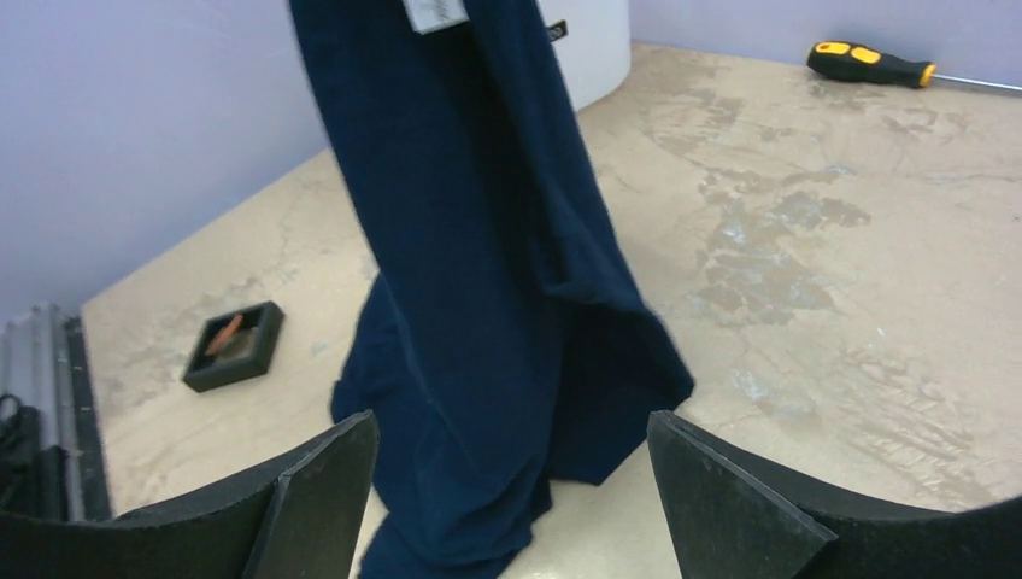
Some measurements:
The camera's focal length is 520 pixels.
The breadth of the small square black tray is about 7.6cm.
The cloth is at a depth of 23.3cm.
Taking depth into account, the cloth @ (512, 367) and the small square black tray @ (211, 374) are 31.7cm apart.
